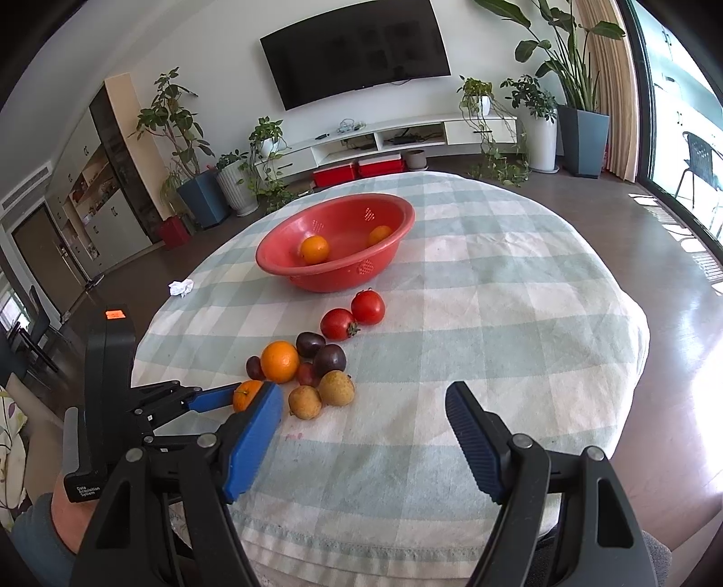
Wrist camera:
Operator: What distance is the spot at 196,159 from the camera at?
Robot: ~201.9 cm
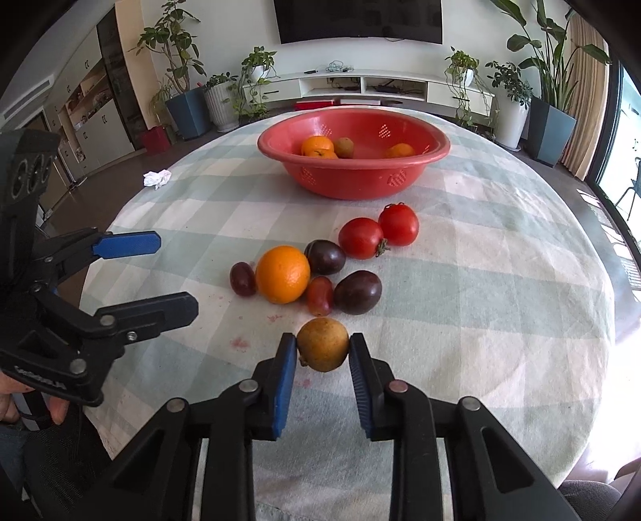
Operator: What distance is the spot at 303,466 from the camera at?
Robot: ~10.0 cm
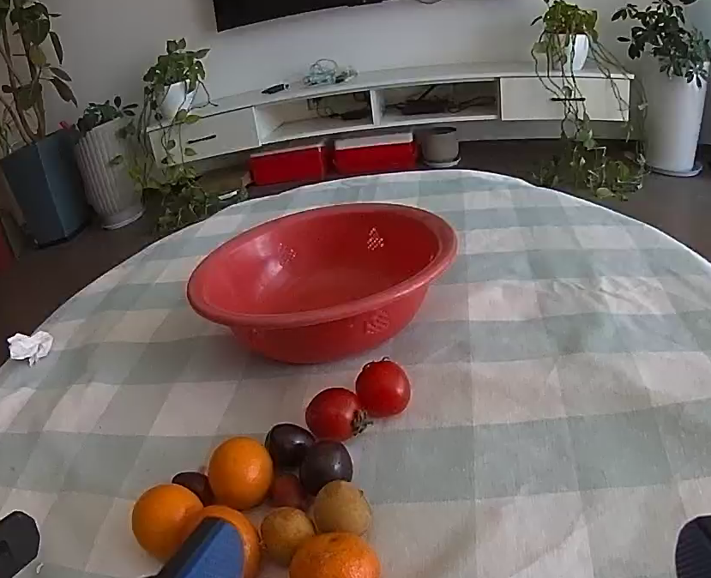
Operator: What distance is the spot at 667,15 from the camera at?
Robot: ~174.8 cm
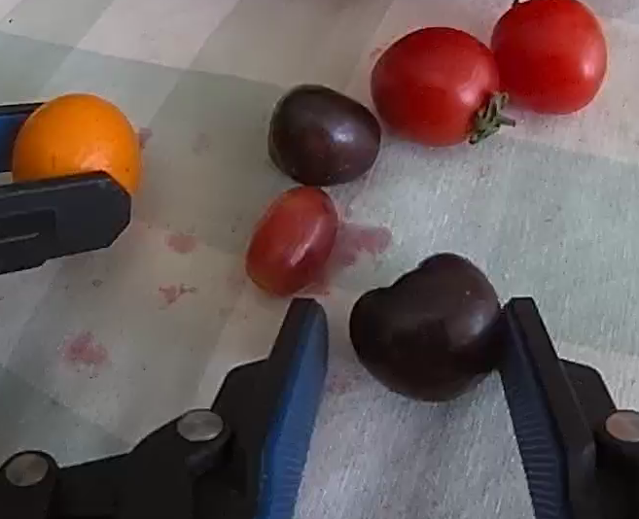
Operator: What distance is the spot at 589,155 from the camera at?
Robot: ~14.4 cm
